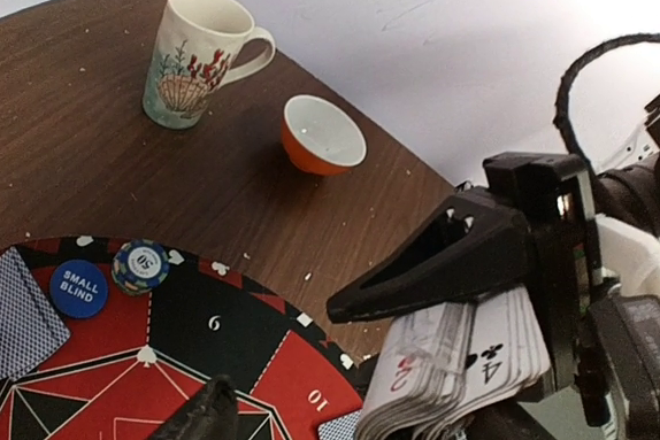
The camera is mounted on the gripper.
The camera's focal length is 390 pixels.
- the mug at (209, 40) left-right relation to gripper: Left
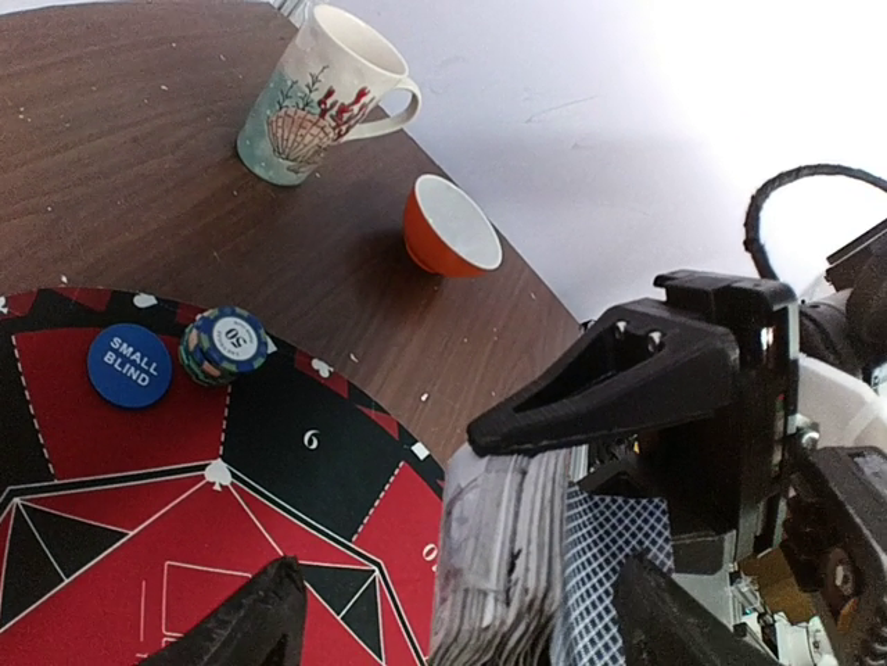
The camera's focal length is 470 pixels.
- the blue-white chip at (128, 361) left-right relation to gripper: Left
